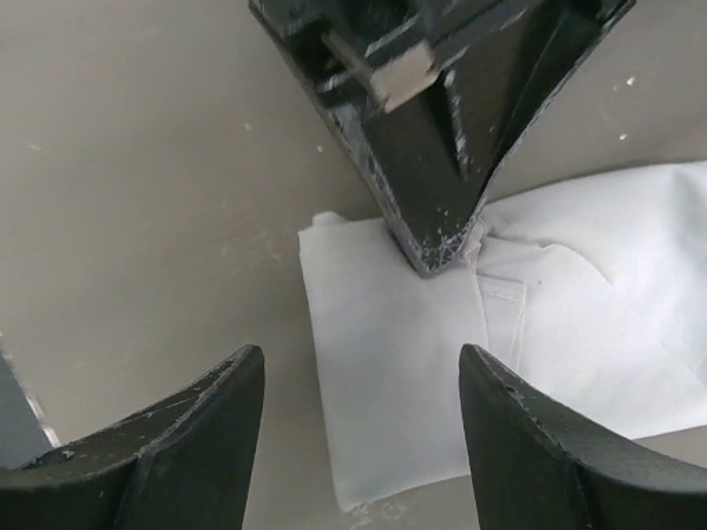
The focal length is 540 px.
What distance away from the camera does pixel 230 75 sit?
0.17 meters

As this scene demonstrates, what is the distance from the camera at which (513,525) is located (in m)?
0.09

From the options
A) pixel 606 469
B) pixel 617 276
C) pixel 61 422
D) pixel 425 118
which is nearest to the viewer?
pixel 606 469

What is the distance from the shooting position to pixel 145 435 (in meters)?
0.09

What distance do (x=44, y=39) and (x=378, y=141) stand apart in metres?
0.12

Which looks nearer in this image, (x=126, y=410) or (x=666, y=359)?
(x=126, y=410)

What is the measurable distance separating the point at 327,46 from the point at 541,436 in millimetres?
74

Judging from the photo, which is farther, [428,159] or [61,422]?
[61,422]

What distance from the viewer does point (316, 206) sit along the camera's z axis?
0.17m

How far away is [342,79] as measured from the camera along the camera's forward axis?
0.315 feet

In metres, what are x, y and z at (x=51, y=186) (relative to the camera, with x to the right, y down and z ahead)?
(-0.088, -0.023, 0.162)

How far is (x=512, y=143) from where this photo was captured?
0.14 m

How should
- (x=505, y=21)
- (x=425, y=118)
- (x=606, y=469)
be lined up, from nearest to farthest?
1. (x=606, y=469)
2. (x=505, y=21)
3. (x=425, y=118)

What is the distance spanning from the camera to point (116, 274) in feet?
0.53

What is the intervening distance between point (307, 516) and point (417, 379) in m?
0.06

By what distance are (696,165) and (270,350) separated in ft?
0.55

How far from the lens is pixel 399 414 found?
0.17 metres

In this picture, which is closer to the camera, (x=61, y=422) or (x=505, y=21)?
(x=505, y=21)

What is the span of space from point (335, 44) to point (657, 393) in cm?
17.3

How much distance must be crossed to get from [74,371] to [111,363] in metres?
0.01

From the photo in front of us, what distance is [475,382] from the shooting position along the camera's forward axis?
0.415 feet

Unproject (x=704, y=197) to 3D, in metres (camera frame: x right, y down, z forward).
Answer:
(0.132, -0.025, 0.197)

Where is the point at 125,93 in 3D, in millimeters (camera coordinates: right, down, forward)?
(-69, -52, 167)
